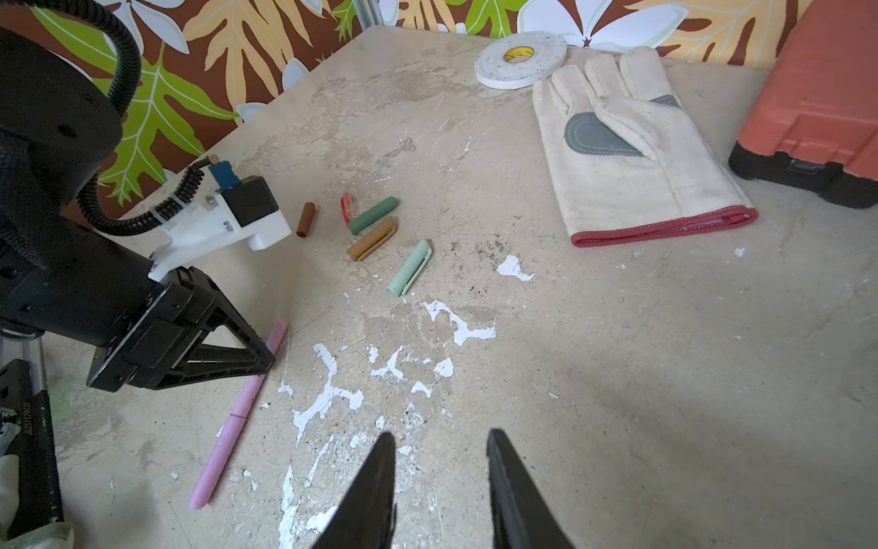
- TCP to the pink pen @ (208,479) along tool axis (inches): 3.0
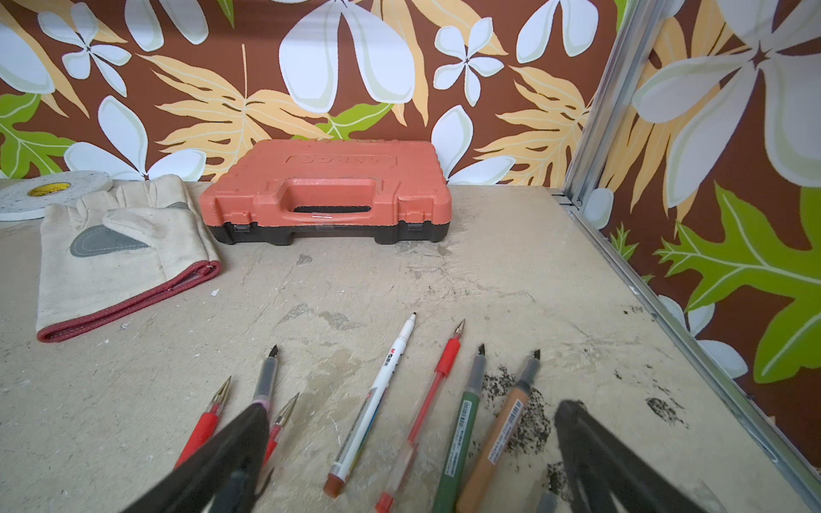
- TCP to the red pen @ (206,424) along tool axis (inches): 2.1
